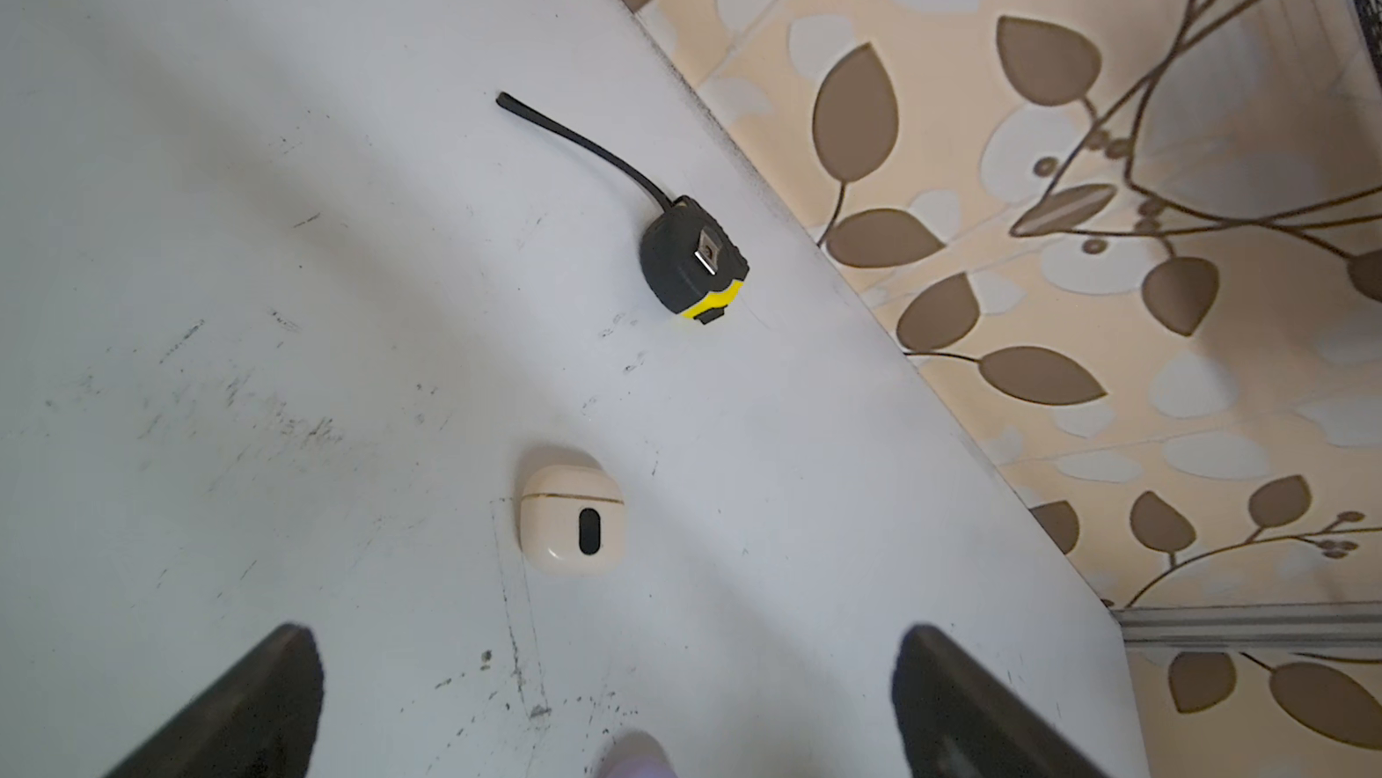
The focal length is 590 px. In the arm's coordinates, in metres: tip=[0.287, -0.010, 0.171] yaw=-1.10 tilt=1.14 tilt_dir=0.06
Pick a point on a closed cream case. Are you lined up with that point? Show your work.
Closed cream case: pixel (571, 523)
Going straight down, the gripper lands at: (303, 672)
Error right in the picture ≈ 0.094 m
Error up in the picture ≈ 0.055 m
Picture right, in the arm's axes = (cos(yaw), sin(yaw)) = (cos(-1.10), sin(-1.10)) = (0.454, -0.891)
Picture up, in the arm's axes = (-sin(yaw), cos(yaw)) = (0.891, 0.454)
Move = error right × picture right + error up × picture up = 0.094 × (0.454, -0.891) + 0.055 × (0.891, 0.454) = (0.092, -0.059) m
Goal = tip + move = (0.287, -0.010) + (0.092, -0.059) = (0.379, -0.069) m
Length of the move = √(0.092² + (-0.059)²) = 0.109 m
Lined up (within 0.02 m)? 0.109 ≥ 0.02, so no
